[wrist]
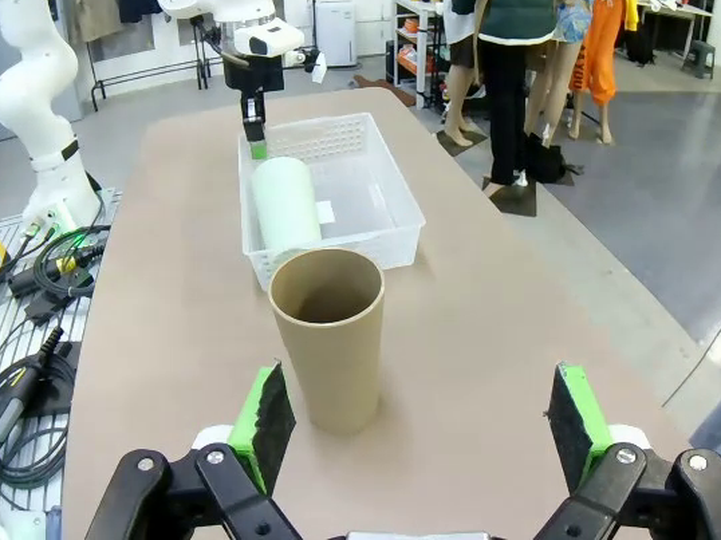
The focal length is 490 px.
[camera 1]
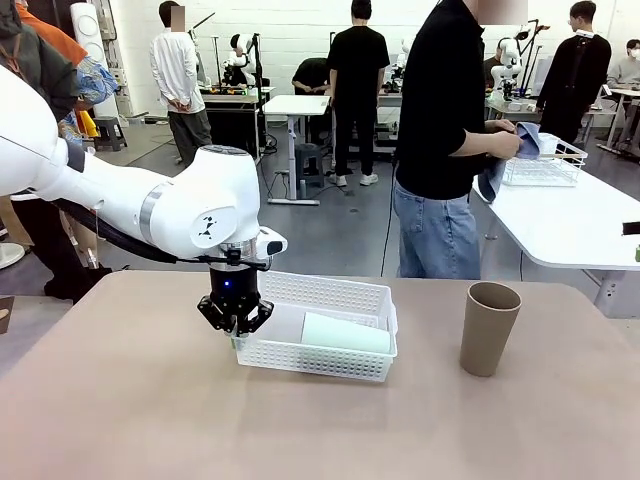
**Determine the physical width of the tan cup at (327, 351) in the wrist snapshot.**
2.9 inches.

